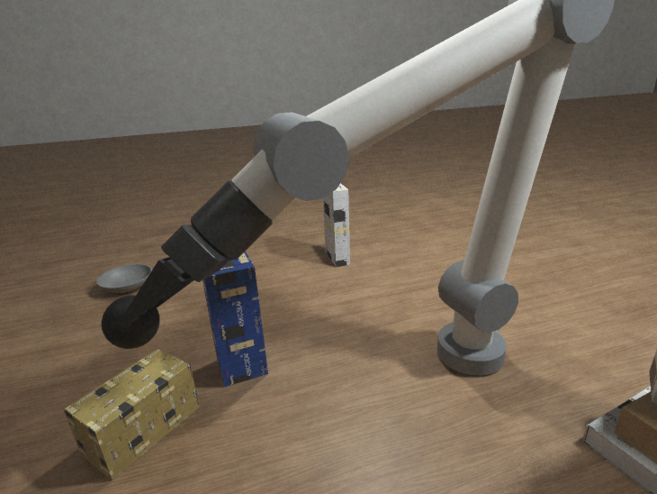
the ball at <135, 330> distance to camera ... 42.6 cm.
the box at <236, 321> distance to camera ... 60.8 cm.
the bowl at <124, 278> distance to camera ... 97.6 cm.
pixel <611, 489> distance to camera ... 46.7 cm.
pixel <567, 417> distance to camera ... 56.0 cm.
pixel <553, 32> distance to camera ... 48.4 cm.
